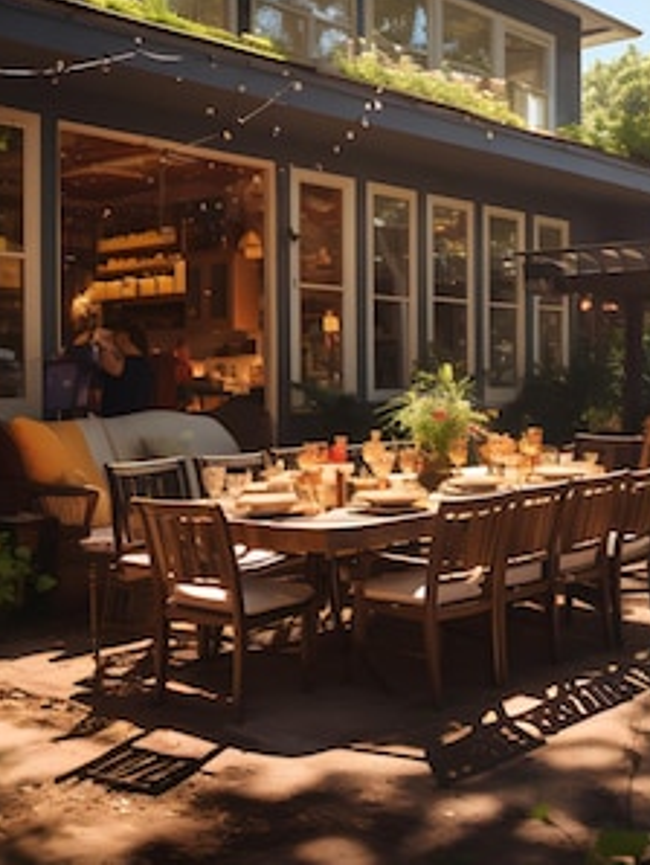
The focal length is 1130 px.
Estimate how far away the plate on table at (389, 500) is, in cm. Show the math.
Edge pixels: (355, 501), (424, 499)
Real size ≈ 35.8 cm
Size in the image = √((424 - 355)² + (501 - 499)²) = 69 px
Depth = focal length × real size / size in the image = 1130 × 35.8 / 69 = 586.3 cm
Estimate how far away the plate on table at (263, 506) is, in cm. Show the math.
Edge pixels: (234, 506), (299, 504)
Real size ≈ 32.0 cm
Size in the image = √((299 - 234)² + (506 - 504)²) = 65 px
Depth = focal length × real size / size in the image = 1130 × 32.0 / 65 = 556.3 cm
